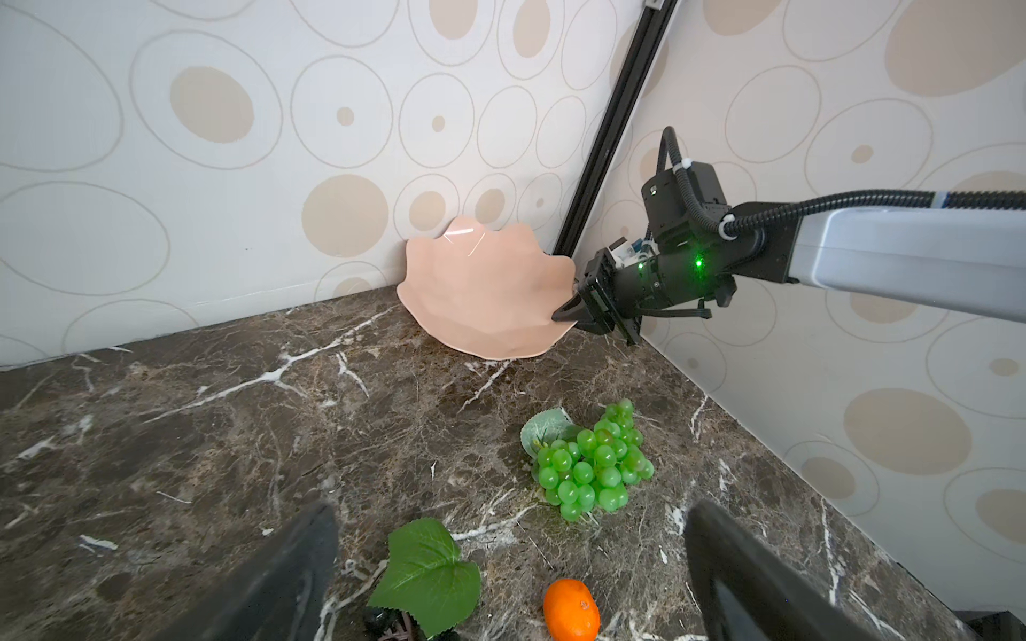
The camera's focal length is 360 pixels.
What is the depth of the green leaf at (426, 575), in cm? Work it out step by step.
Real size ≈ 7.0 cm
Edge pixels: (389, 555), (477, 603)
Size in the image = √((477 − 389)² + (603 − 555)²) = 100 px
Depth = focal length × real size ÷ size in the image = 360 × 7.0 ÷ 100 = 25.2 cm
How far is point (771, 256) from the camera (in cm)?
28.8
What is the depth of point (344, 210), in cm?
44.4
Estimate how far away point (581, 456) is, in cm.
35.3
